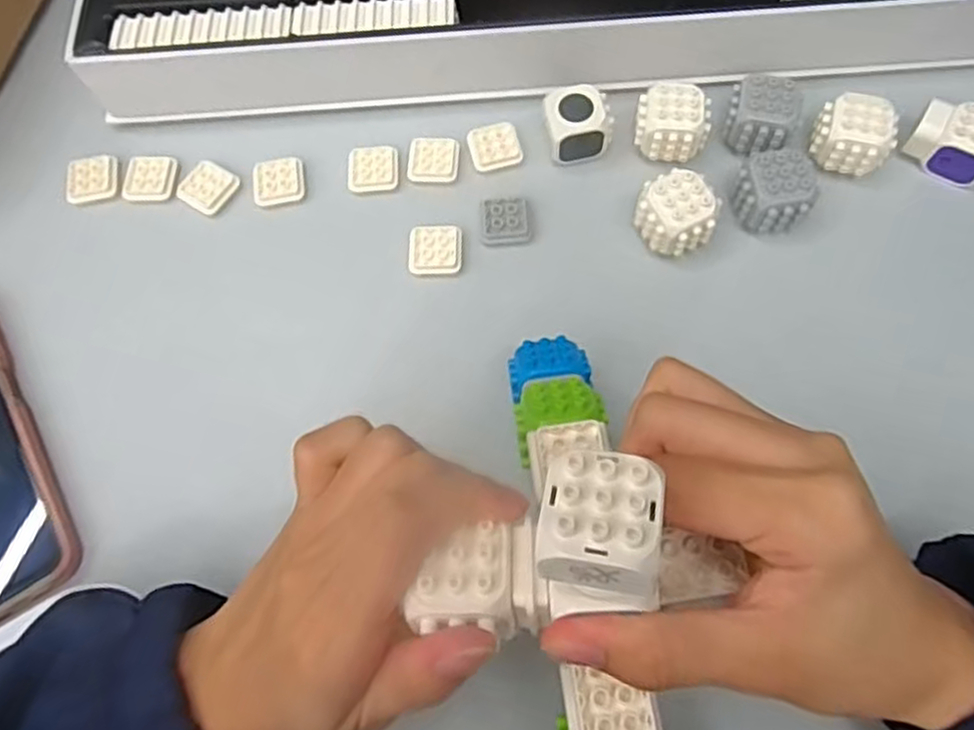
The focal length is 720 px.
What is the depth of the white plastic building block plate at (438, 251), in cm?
38.6
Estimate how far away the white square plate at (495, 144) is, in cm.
40.8
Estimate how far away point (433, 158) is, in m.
0.404
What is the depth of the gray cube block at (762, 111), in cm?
38.5
